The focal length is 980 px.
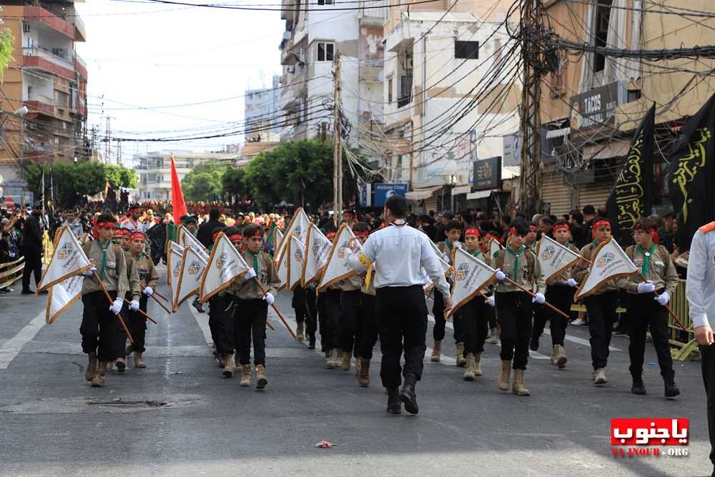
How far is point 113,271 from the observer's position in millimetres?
10703

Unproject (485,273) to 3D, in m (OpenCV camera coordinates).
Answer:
(1.38, 0.38, 10.58)

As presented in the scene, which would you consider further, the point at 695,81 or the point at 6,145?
the point at 6,145

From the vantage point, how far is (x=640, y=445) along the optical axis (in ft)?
24.5

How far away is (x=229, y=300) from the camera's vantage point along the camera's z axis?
11109 millimetres

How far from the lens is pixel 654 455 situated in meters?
7.18

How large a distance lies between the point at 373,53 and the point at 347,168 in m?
22.1

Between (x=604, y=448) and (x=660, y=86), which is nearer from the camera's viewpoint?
(x=604, y=448)

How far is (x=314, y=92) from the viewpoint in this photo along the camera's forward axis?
244 ft

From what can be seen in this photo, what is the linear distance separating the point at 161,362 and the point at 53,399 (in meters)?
2.79

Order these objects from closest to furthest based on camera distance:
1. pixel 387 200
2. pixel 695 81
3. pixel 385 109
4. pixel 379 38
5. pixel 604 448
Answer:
pixel 604 448
pixel 387 200
pixel 695 81
pixel 385 109
pixel 379 38

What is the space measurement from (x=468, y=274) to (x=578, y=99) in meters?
14.9

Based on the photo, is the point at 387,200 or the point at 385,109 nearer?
the point at 387,200

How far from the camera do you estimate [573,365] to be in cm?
1239

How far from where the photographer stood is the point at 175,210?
22.8 metres

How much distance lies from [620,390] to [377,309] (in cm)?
320

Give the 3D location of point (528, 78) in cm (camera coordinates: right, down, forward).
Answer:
(359, -335, 2048)

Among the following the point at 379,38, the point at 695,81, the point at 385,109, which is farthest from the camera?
the point at 379,38

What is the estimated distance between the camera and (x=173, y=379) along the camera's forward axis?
1067 centimetres

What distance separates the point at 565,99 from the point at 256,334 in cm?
1940

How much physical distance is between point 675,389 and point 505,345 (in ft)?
5.72

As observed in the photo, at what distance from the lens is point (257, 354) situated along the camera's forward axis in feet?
33.6

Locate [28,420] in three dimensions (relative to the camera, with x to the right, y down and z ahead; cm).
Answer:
(-274, 152, 816)
